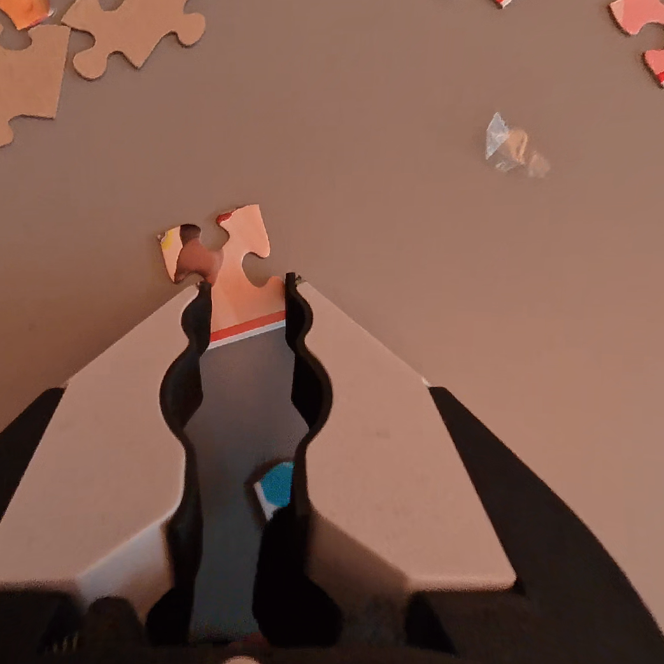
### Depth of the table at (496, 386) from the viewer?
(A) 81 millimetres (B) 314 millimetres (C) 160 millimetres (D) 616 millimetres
C

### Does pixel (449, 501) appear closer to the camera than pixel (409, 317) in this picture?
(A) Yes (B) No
A

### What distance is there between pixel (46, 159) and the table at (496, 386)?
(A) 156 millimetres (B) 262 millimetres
A

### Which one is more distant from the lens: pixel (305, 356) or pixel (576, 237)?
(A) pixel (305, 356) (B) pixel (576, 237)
B

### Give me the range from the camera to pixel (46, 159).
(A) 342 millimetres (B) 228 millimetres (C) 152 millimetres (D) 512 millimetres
C

